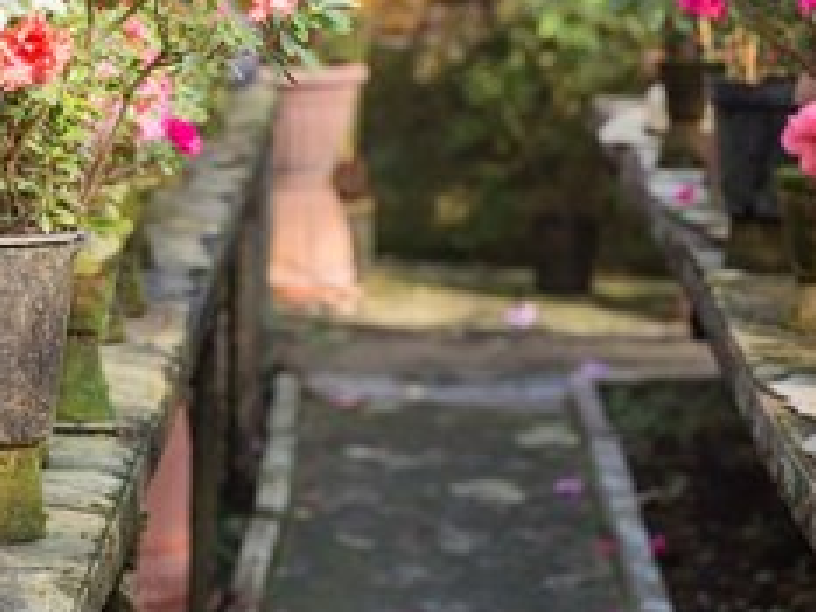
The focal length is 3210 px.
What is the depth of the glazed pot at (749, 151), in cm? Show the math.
Edge pixels: (756, 81), (756, 224)
Actual span ≈ 30.9 cm
Span in the image = 224 − 81 = 143 px
Depth = focal length × actual span ÷ span in the image = 3210 × 30.9 ÷ 143 = 693.6 cm
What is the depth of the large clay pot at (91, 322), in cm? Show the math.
Edge pixels: (90, 236), (83, 432)
Actual span ≈ 28.6 cm
Span in the image = √((90 − 83)² + (432 − 236)²) = 196 px
Depth = focal length × actual span ÷ span in the image = 3210 × 28.6 ÷ 196 = 468.4 cm
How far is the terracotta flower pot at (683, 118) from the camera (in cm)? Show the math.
Edge pixels: (683, 58), (683, 167)
Actual span ≈ 30.2 cm
Span in the image = 167 − 58 = 109 px
Depth = focal length × actual span ÷ span in the image = 3210 × 30.2 ÷ 109 = 889.4 cm
